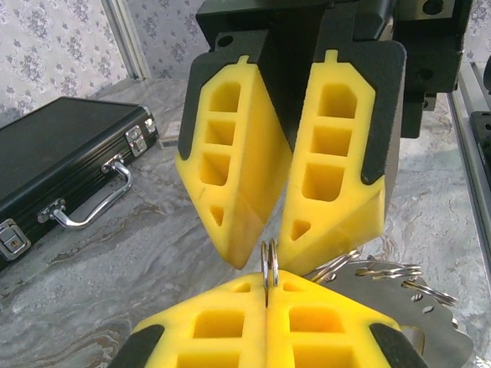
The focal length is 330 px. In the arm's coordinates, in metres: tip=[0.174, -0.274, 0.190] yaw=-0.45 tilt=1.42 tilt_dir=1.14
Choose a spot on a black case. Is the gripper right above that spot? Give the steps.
Black case: pixel (49, 156)
Spot straight below the gripper: below the picture
Error right in the picture: about -0.279 m
Error up in the picture: about 0.278 m
Picture right, in the arm's axes = (cos(yaw), sin(yaw)) = (cos(-0.45), sin(-0.45)) = (0.900, -0.435)
Picture up, in the arm's axes = (-sin(yaw), cos(yaw)) = (0.435, 0.900)
Move = error right * picture right + error up * picture up = -0.279 * (0.900, -0.435) + 0.278 * (0.435, 0.900) = (-0.130, 0.372) m
Goal = tip + move = (0.174, -0.274) + (-0.130, 0.372) = (0.044, 0.098) m
Distance to move = sqrt((-0.130)^2 + 0.372^2) = 0.394 m
Lined up (within 0.02 m)? 0.394 >= 0.02, so no
